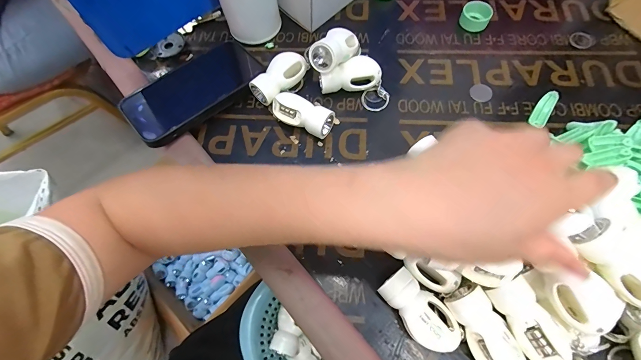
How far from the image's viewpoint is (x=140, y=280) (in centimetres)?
70.5

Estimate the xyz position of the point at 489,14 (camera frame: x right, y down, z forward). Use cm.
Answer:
(19.7, -19.4, 36.4)

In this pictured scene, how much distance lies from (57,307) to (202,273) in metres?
0.741

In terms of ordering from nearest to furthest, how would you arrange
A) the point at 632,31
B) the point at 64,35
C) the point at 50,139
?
the point at 632,31, the point at 64,35, the point at 50,139

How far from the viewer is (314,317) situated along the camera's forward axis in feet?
0.834

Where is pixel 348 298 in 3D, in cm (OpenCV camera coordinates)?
(2.4, 10.2, 26.7)

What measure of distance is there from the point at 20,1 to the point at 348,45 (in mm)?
765

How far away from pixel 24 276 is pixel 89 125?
901mm

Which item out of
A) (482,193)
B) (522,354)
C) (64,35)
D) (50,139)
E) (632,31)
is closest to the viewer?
(482,193)

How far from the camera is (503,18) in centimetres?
37.9

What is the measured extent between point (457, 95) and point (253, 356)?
13.89 inches

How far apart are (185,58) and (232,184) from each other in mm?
253

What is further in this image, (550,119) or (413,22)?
(413,22)

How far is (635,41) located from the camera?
354mm

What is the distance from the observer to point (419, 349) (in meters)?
0.249

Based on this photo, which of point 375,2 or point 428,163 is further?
point 375,2

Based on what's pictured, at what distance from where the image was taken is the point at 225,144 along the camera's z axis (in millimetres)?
333

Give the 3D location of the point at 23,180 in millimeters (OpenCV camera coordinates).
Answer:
(-434, 1, 457)

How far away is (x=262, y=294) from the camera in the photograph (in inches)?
13.59

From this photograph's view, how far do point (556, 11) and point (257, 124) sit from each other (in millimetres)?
385

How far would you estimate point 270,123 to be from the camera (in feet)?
1.116

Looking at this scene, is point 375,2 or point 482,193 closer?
point 482,193

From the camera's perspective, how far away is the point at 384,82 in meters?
0.347
